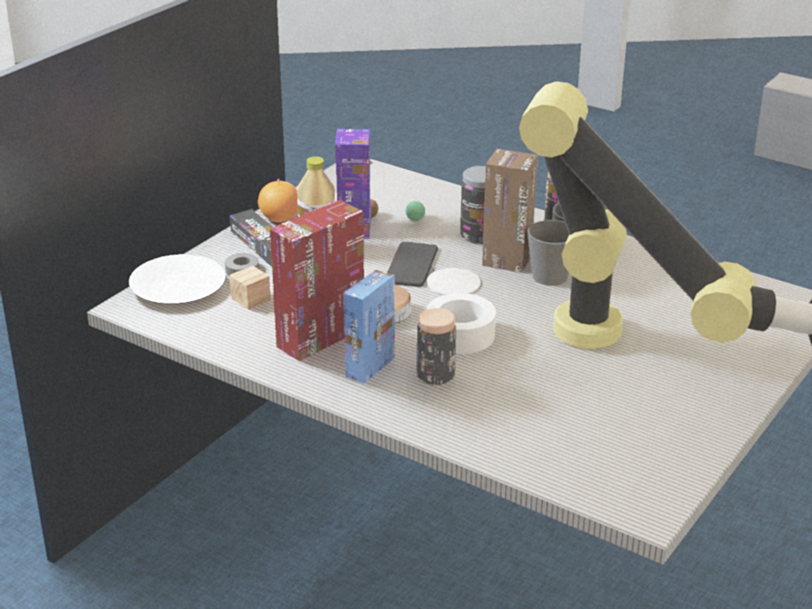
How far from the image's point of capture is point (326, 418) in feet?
7.065

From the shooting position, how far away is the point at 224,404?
124.94 inches

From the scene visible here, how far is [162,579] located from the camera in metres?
2.787

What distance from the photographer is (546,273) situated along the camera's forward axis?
8.060 feet

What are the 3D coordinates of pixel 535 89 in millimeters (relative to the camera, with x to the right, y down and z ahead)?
(472, -783, 4998)

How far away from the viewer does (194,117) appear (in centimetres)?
278.2

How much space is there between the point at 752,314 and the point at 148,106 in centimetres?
124.0

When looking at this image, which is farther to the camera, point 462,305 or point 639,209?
point 462,305

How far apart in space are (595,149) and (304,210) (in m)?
0.620

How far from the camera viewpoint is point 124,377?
2.840 m

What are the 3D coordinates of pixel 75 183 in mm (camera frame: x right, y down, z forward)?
(-614, -226, 2552)

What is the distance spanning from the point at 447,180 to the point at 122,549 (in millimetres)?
1887

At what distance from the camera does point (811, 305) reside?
211.5 centimetres

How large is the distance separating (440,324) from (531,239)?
36.6cm

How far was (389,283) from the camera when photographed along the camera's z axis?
218.0 cm

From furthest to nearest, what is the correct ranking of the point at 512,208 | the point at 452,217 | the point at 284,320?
the point at 452,217 → the point at 512,208 → the point at 284,320

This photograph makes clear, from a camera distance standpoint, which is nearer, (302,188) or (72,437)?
(302,188)

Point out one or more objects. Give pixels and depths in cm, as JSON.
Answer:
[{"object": "coaster", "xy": [453, 282], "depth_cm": 247.5}, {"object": "box", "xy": [354, 171], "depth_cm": 254.6}]
